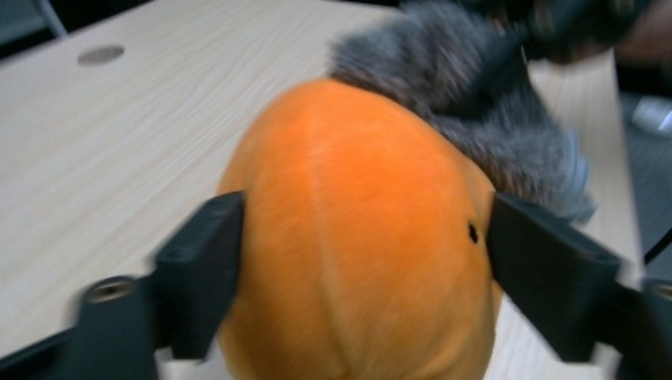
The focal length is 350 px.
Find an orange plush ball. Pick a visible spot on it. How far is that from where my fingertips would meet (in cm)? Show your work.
Where the fingertips would meet: at (365, 213), depth ≈ 11.4 cm
Orange plush ball: at (366, 301), depth ≈ 7.3 cm
Forward = object depth − fingertip depth = 7.3 − 11.4 = -4.1 cm
Right of the fingertips ≈ -0.3 cm
Down from the fingertips ≈ 1.6 cm
Distance = √(forward² + right² + down²) = √((-4.1)² + (-0.3)² + 1.6²) = 4.4 cm
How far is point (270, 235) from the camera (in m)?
0.080
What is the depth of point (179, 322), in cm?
6.4
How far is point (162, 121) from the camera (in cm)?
29.7
